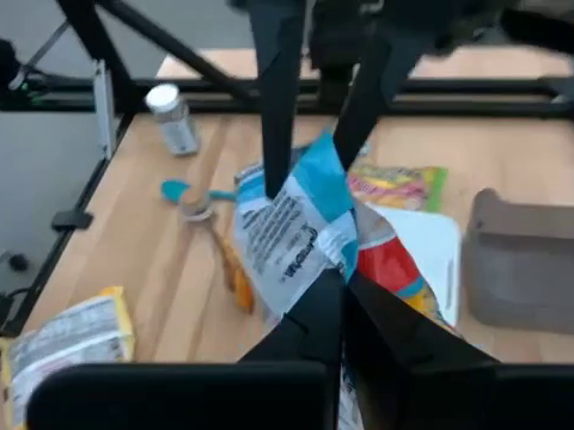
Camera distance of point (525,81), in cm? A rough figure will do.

~59cm

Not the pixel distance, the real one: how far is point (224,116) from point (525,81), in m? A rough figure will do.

~0.50m

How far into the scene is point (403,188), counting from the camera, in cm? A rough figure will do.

~49cm

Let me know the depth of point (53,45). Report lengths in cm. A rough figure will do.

~260cm

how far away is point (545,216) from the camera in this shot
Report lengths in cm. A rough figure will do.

~43cm

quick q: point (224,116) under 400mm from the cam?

No

